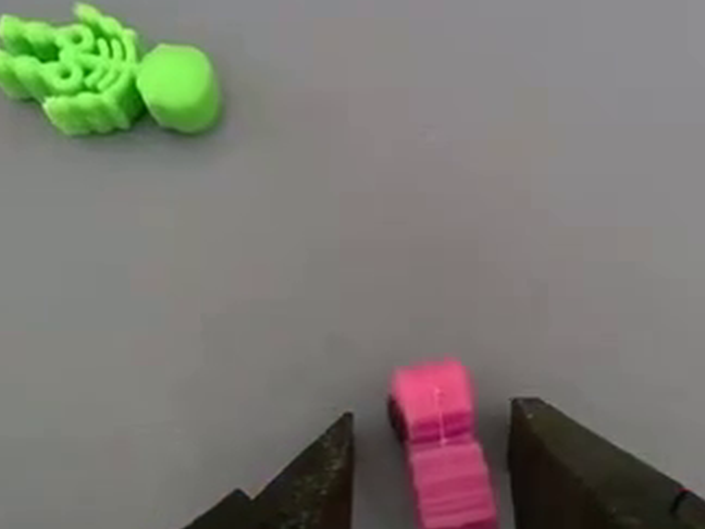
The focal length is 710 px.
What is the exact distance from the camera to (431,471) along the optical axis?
9.4 centimetres

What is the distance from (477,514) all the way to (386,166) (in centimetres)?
5.8

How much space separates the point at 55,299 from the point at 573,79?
0.096 metres

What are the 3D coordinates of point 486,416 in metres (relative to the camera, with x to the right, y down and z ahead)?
(0.021, 0.024, 0.111)

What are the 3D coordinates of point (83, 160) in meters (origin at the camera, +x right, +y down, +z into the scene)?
(-0.044, -0.017, 0.116)

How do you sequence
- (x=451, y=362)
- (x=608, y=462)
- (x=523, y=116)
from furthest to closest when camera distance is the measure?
1. (x=523, y=116)
2. (x=451, y=362)
3. (x=608, y=462)

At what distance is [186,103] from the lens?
109mm

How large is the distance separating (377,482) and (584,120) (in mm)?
72

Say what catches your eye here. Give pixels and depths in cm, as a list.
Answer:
- pink trinket [447, 488]: 9.3 cm

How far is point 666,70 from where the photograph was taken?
0.428 ft

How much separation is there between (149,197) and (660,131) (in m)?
0.089

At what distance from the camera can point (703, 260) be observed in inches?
4.78

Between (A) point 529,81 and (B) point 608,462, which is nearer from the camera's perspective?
(B) point 608,462

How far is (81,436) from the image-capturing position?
105 millimetres

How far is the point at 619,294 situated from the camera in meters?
0.118

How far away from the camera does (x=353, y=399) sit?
0.359 ft

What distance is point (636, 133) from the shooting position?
0.126 m

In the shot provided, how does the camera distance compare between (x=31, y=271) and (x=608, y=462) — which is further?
(x=31, y=271)
